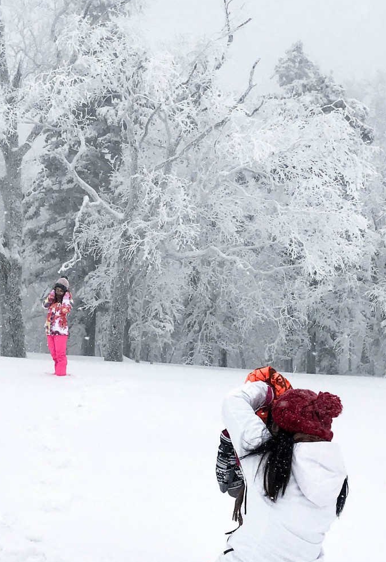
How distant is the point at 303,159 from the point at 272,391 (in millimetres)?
14715

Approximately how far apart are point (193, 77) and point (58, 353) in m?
8.08

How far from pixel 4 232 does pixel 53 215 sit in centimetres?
895

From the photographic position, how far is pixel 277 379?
420cm

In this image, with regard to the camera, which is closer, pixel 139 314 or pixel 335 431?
pixel 335 431

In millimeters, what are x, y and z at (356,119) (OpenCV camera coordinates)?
(5798, -5794, 25163)

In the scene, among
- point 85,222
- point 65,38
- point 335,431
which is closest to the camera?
point 335,431

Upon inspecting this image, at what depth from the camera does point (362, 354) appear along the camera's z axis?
31822 millimetres

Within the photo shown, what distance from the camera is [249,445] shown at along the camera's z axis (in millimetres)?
3807

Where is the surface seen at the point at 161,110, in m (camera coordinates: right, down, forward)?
(-0.80, -4.28, 17.32)

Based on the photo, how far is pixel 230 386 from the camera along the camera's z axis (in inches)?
576

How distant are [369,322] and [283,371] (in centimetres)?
379

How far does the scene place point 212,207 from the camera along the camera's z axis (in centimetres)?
1961

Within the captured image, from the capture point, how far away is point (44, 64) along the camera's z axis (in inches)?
697

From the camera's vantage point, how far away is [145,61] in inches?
683

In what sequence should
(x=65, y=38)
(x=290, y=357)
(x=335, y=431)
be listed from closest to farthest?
1. (x=335, y=431)
2. (x=65, y=38)
3. (x=290, y=357)

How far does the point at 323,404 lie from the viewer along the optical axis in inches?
147

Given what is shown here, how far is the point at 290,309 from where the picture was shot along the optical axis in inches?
1003

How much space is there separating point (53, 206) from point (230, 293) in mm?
7898

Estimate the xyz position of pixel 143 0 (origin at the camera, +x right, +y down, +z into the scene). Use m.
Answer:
(-1.47, -8.29, 20.14)

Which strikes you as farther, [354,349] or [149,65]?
[354,349]

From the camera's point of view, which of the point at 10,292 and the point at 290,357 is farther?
the point at 290,357

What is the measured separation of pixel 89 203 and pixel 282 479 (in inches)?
613
